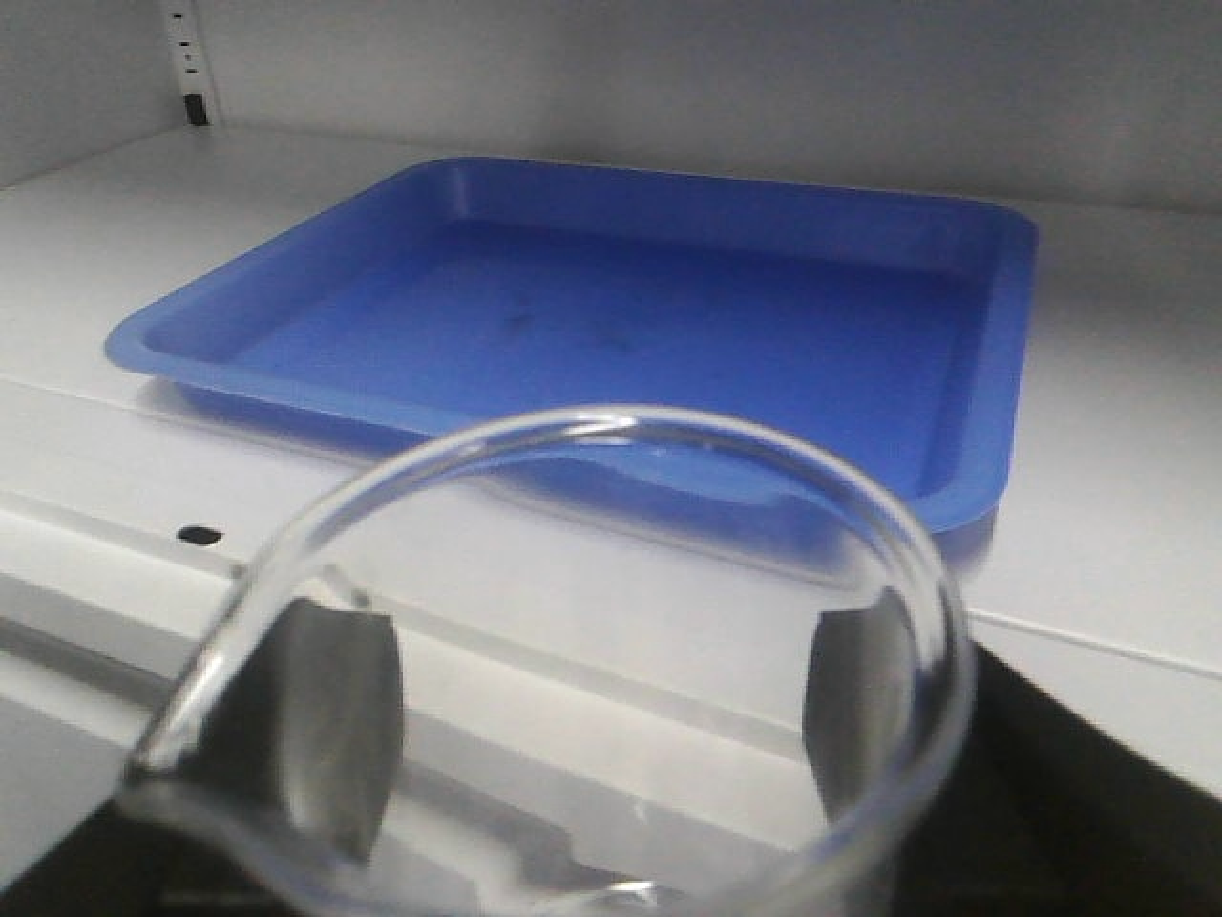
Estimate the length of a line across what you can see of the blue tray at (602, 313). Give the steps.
Actual size ≈ 32.4 cm
Opposite edges: (235, 260), (1019, 375)
Apparent size = √((1019 − 235)² + (375 − 260)²) = 792 px
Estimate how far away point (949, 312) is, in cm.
41.9
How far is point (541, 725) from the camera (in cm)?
22.7
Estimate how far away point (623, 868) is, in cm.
22.1
